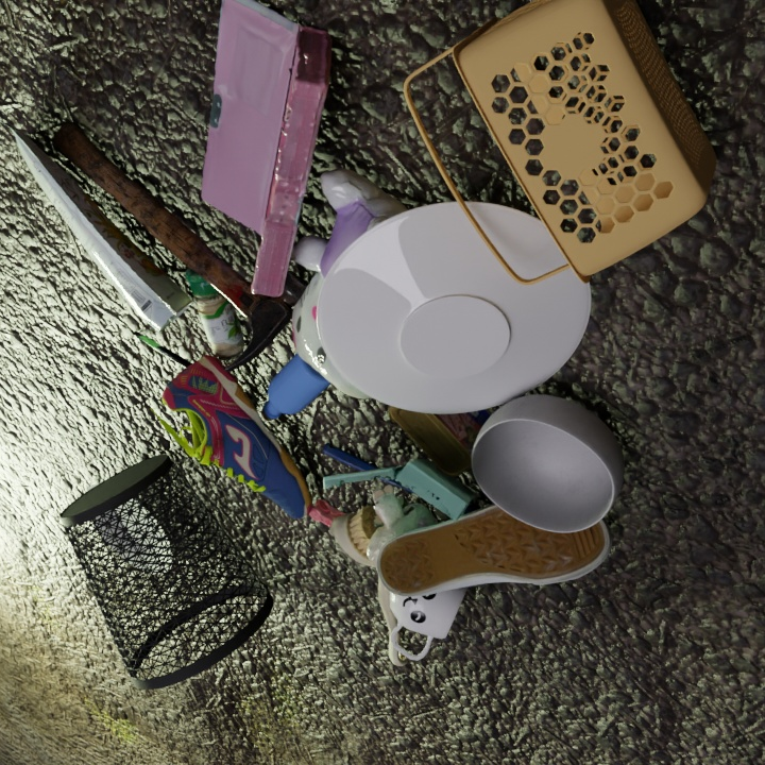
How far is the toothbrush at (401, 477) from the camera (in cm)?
106.6
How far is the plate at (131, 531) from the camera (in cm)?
147.5
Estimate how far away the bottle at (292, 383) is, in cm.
105.6
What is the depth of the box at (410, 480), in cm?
94.5
